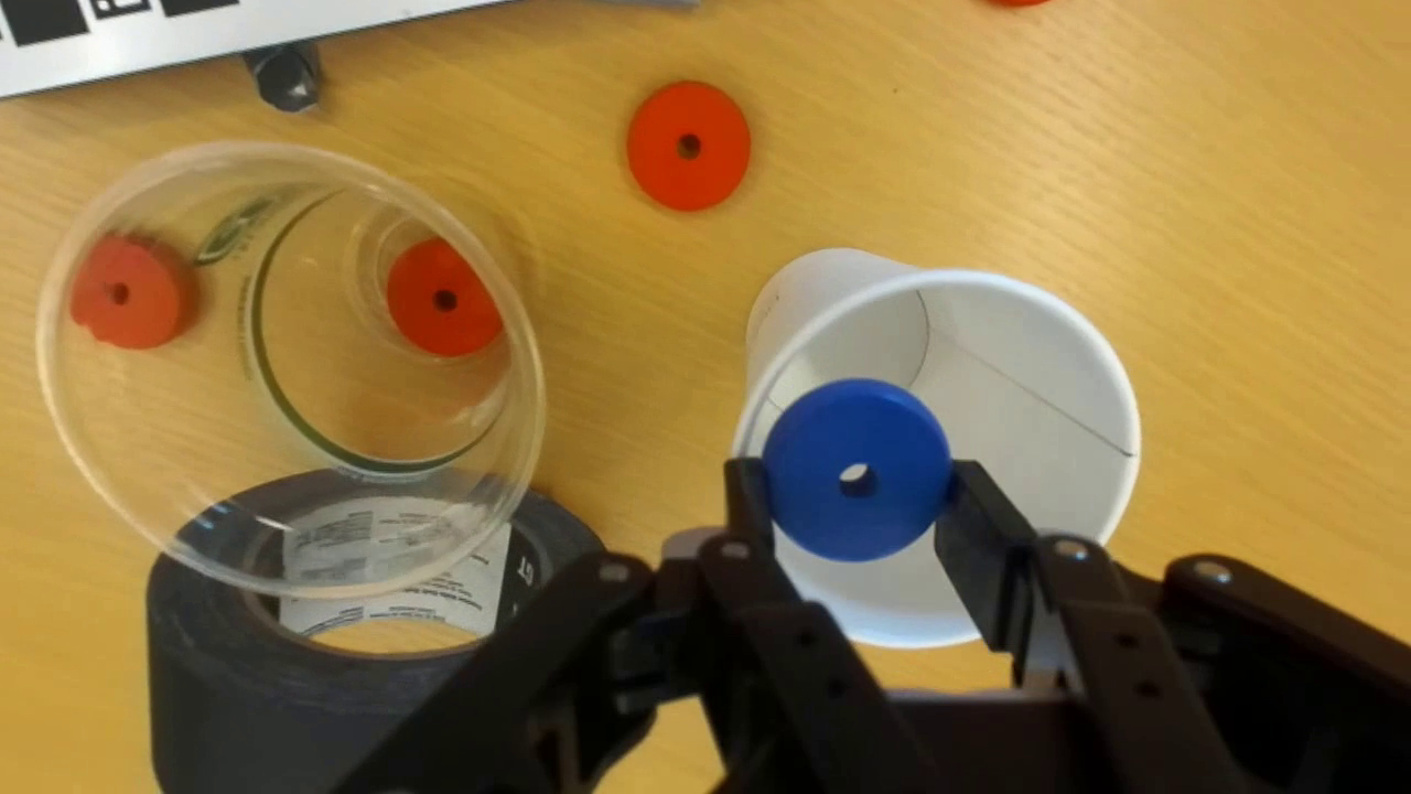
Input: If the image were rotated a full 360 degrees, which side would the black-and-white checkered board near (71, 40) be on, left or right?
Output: left
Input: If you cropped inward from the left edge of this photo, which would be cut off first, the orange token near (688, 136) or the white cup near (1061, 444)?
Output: the orange token
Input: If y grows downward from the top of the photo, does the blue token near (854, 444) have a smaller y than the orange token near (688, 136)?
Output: no
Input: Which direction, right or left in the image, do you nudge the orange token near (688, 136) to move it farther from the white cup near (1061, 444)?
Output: left
